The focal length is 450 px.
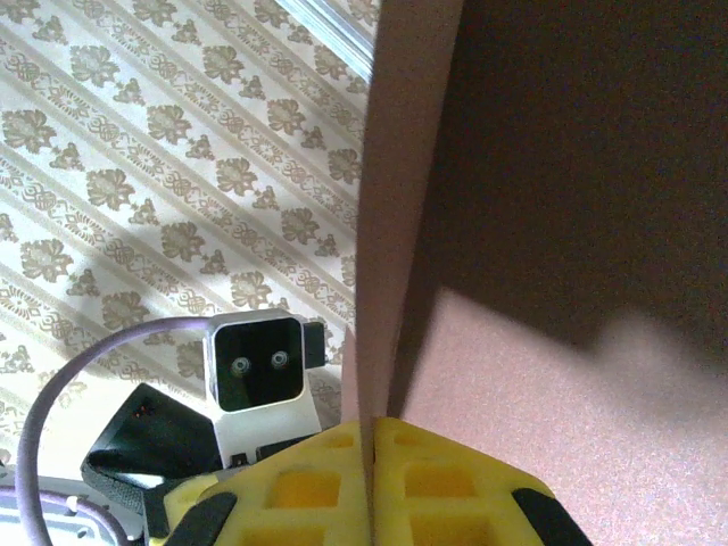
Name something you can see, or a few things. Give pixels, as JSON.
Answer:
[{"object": "paper", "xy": [569, 286]}]

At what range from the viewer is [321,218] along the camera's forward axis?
0.81 metres

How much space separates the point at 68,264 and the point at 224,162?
0.29 meters

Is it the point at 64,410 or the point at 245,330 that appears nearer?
the point at 245,330

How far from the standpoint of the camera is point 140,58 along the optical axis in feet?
2.35

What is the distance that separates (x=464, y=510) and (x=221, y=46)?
2.831ft

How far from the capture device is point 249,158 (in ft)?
2.54

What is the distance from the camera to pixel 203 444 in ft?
0.85

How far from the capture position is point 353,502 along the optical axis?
64mm

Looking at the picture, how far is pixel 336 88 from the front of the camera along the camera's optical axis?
0.83 metres

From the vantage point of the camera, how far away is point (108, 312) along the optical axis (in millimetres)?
683

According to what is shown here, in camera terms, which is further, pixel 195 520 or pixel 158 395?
pixel 158 395

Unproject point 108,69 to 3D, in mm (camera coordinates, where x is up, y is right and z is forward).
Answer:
(323, -412, 699)

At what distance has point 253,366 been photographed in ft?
0.69

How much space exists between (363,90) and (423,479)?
0.86m

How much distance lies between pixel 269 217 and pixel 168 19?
1.201 ft

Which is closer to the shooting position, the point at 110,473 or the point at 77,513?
the point at 110,473

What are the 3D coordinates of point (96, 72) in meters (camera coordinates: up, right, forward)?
(0.317, -0.429, 0.695)
